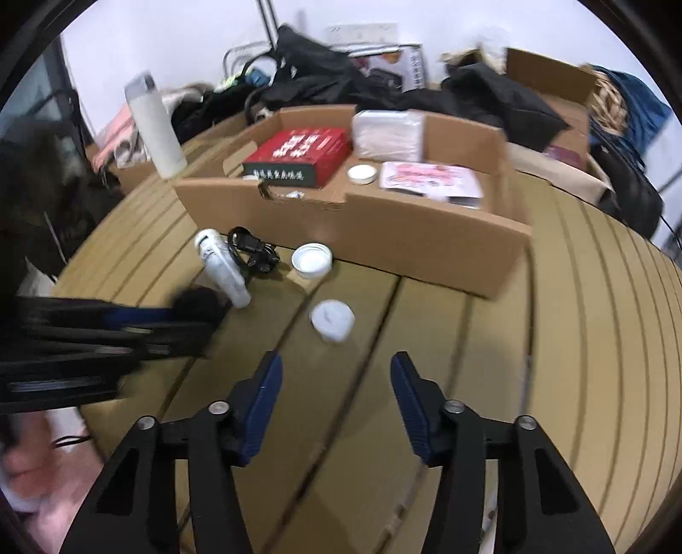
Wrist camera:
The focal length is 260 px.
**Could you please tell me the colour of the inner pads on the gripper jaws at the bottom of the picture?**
Dark blue

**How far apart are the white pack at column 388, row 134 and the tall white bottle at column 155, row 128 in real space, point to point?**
39.4 centimeters

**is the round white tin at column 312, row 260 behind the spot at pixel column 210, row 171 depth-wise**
Nope

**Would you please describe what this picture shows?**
A robot gripper is reaching over a slatted wooden table that holds small white items and an open cardboard box of packages, with bags and other clutter behind it.

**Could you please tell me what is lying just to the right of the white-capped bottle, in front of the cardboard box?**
It is a small bundle of black cable.

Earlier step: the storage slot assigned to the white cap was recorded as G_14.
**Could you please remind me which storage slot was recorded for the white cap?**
The storage slot recorded for the white cap was G_14.

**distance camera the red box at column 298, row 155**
27.1 centimeters

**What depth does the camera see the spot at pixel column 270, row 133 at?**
31.6 centimeters

